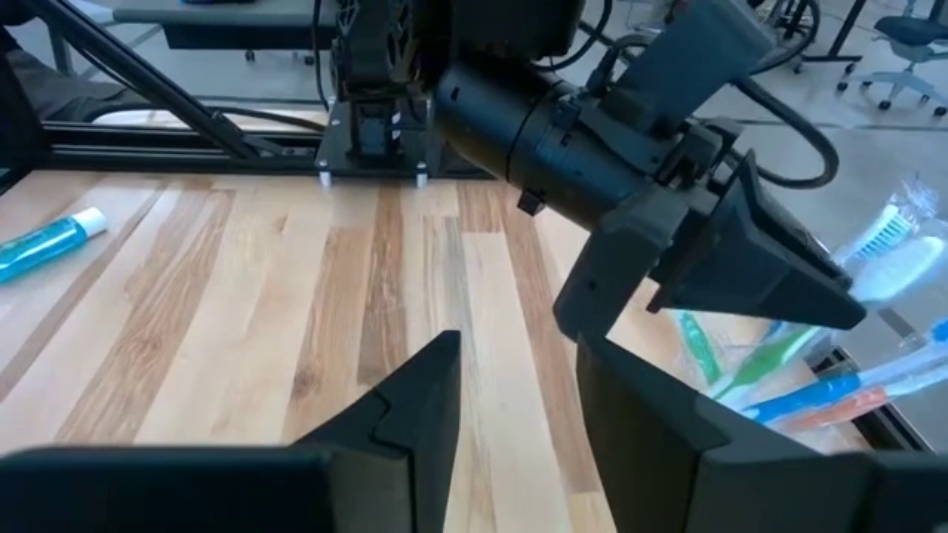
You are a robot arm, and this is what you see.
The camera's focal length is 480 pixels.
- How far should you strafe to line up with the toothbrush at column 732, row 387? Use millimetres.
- 132 millimetres to the right
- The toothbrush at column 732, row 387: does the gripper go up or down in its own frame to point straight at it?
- down
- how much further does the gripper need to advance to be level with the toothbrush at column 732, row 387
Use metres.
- approx. 0.128 metres
